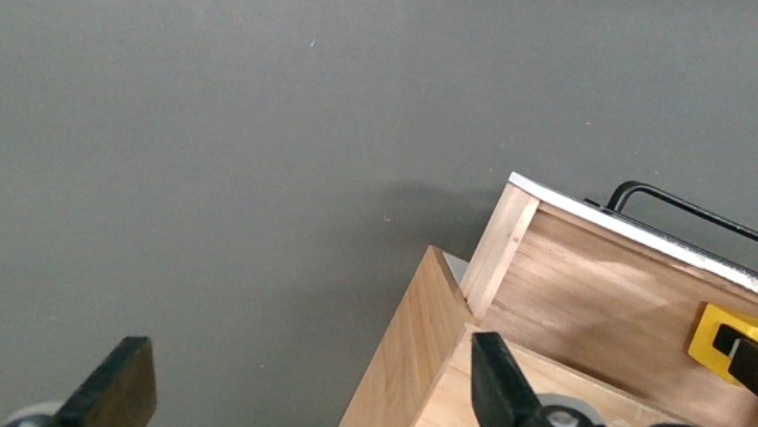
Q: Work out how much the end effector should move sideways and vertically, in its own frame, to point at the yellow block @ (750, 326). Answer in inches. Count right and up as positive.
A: (12.9, -3.5)
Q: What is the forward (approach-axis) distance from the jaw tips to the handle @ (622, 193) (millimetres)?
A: 294
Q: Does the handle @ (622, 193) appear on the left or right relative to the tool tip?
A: right
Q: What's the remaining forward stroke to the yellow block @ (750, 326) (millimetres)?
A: 259
